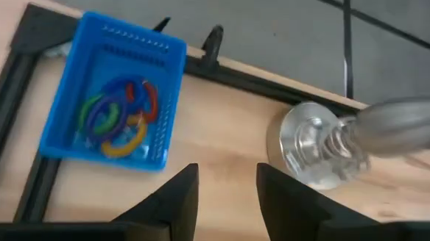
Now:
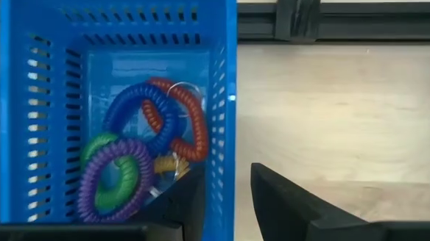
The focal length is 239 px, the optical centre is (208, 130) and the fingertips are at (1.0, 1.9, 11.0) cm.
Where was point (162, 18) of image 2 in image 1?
[151, 48]
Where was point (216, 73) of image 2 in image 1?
[168, 83]
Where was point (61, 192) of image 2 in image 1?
[66, 121]
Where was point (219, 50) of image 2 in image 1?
[172, 73]
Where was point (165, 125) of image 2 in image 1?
[137, 99]
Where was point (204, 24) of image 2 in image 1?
[169, 58]
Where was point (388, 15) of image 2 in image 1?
[247, 79]
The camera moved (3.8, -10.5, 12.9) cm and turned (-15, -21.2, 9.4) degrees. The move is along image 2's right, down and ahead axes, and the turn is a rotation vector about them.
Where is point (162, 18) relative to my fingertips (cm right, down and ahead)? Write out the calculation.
In image 1: (151, 48)
Lens distortion: small
Without the rotation = (151, 48) rotated by (15, 21.2, -9.4) degrees = (220, -22)
Disparity in x = 220 - 162 = 58 px
Pixels from centre = 220 - 208 = 12 px
Depth = (focal length * move right - pixels from centre * move ahead) / disparity = (239 * 3.8 - 12 * 12.9) / 58 = (908.2 - 154.8) / 58 = 753.4 / 58 = 13.0 cm
Right of the camera = (x - centre x) * depth / focal length = (162 - 208) * 13.0 / 239 = -2.5 cm
Down from the camera = (y - centre y) * depth / focal length = (18 - 130) * 13.0 / 239 = -6.1 cm
From the fingertips = (right, down, depth) - fingertips = (-2.5, -6.1, 13.0) - (1.0, 1.9, 11.0) = (-3.5, -8.0, 2.0) cm
Is that point where the fingertips would close? no
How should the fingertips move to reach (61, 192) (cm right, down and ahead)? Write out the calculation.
In image 1: (66, 121)
Lens distortion: small
Without the rotation = (66, 121) rotated by (15, 21.2, -9.4) degrees = (161, 76)
Disparity in y = 76 - 192 = -116 px
Pixels from centre = 76 - 130 = -54 px
Depth = (focal length * move down - pixels from centre * move ahead) / disparity = (239 * (-10.5) - (-54) * 12.9) / (-116) = (-2509.5 - (-696.6)) / (-116) = -1812.9 / (-116) = 15.6 cm
Right of the camera = (x - centre x) * depth / focal length = (61 - 208) * 15.6 / 239 = -9.6 cm
Down from the camera = (y - centre y) * depth / focal length = (192 - 130) * 15.6 / 239 = 4.0 cm
From the fingertips = (right, down, depth) - fingertips = (-9.6, 4.0, 15.6) - (1.0, 1.9, 11.0) = (-10.6, 2.1, 4.6) cm
Is that point where the fingertips would close? no
